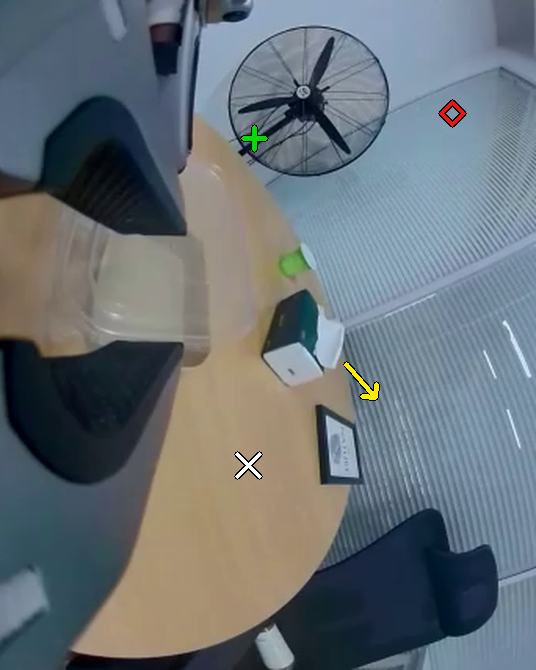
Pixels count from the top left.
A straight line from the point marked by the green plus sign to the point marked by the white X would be 129.9 cm long.
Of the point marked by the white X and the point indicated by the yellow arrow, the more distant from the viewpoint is the point indicated by the yellow arrow.
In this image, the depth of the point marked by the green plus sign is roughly 93.7 cm.
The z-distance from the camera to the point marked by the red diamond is 65.9 cm.
